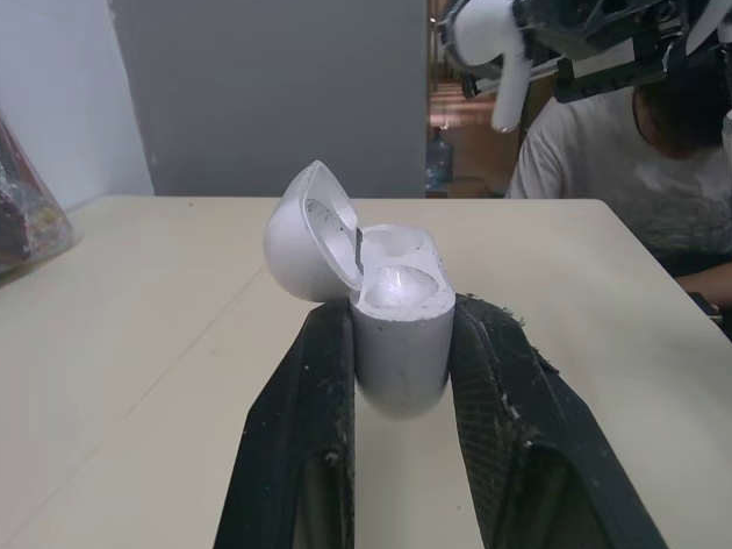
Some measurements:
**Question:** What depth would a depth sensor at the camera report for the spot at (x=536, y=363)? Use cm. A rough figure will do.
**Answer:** 7 centimetres

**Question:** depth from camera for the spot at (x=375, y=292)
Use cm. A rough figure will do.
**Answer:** 9 centimetres

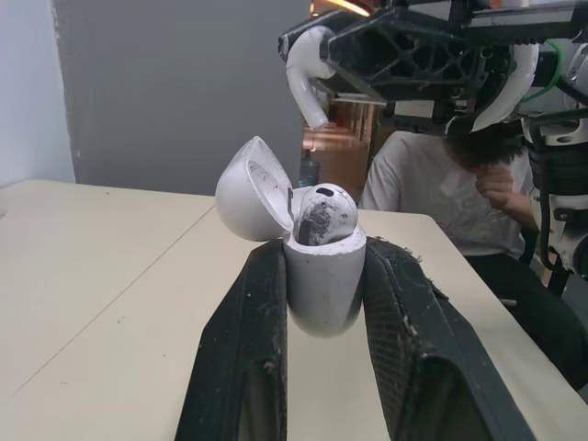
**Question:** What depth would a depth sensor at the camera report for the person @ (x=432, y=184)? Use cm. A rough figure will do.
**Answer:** 91 centimetres

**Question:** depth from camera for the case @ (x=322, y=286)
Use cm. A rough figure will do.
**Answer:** 8 centimetres

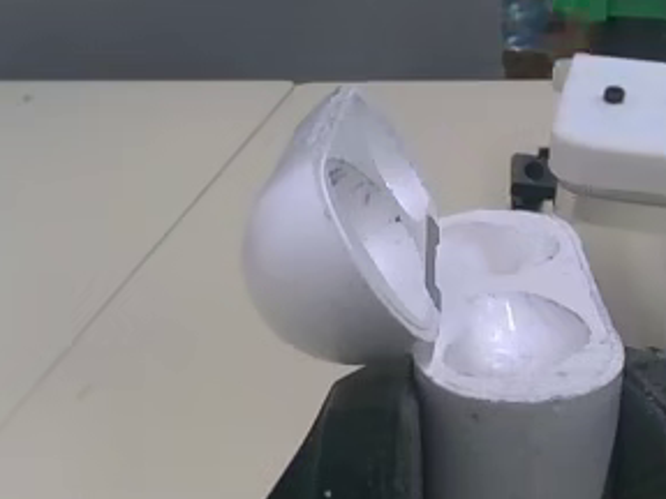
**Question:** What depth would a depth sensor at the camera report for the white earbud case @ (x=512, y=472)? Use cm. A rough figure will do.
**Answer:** 8 centimetres

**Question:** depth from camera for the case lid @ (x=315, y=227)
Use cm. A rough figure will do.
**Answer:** 9 centimetres

